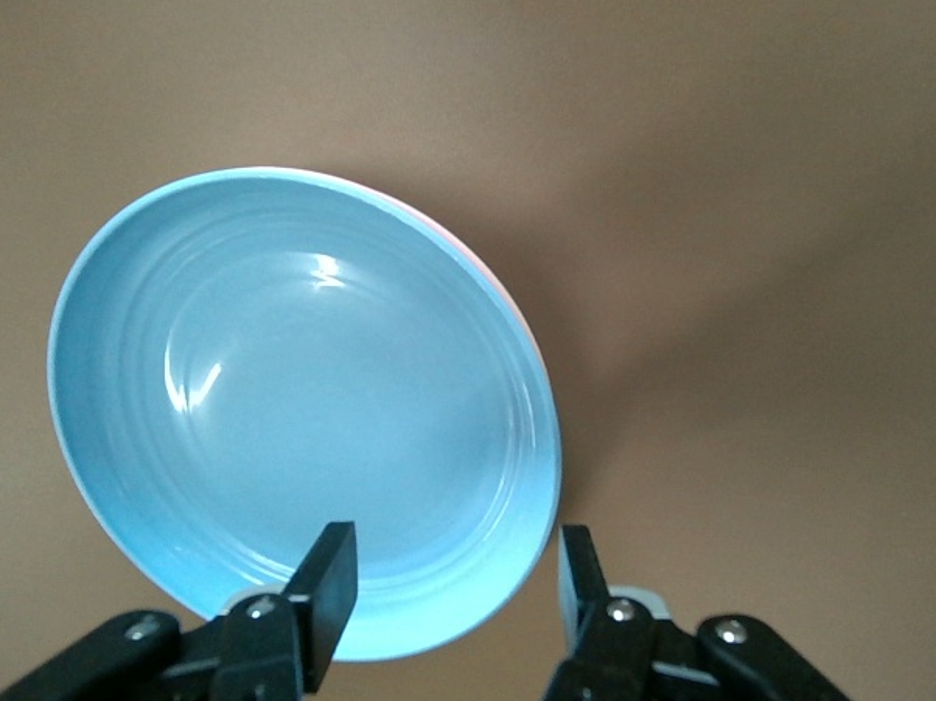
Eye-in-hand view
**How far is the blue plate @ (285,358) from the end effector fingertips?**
0.127 m

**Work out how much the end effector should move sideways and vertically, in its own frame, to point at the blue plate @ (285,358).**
left by 0.078 m; up by 0.041 m

